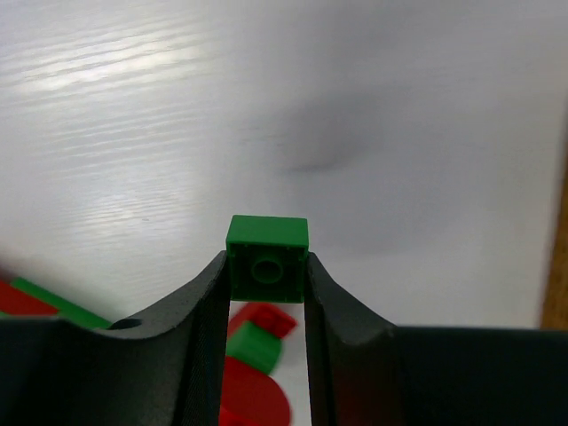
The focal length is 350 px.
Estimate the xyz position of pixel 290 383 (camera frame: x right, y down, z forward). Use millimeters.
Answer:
(6, 135, 277)

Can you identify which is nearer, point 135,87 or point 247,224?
point 247,224

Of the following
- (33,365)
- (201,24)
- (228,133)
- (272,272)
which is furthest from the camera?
(228,133)

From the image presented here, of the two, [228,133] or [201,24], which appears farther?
[228,133]

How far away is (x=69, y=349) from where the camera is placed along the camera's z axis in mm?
37

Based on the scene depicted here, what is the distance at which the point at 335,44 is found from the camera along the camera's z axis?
174 millimetres

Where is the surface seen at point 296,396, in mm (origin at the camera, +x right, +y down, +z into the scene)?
(12, 150, 285)

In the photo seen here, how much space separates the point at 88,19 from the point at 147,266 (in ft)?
0.449

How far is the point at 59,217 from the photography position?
0.199 metres

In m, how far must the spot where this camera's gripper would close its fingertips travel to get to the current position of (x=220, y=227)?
0.071

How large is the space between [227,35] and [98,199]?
4.52 inches

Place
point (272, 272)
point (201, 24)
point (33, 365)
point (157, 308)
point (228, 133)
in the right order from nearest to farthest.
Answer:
point (33, 365), point (157, 308), point (272, 272), point (201, 24), point (228, 133)

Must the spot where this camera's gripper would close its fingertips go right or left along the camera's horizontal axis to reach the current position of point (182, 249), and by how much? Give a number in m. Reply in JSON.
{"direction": "left", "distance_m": 0.057}

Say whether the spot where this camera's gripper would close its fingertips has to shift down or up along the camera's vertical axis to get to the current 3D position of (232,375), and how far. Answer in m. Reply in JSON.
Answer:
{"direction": "down", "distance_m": 0.073}

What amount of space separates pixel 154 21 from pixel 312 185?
0.116 metres

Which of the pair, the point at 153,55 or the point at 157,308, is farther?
the point at 153,55

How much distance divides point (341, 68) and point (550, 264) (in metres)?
0.211

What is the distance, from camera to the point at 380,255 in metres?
0.232

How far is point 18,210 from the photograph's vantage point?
0.195 metres

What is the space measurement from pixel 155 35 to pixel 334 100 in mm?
94

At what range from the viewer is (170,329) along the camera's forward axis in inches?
2.64

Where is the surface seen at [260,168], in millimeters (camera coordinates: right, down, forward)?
(-13, -27, 198)

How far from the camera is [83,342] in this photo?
0.039m

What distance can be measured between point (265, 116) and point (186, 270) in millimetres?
109

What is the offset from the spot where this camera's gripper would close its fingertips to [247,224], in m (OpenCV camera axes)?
(-0.008, -0.014, -0.010)

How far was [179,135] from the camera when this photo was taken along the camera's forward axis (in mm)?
186

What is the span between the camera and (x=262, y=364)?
21.4 centimetres
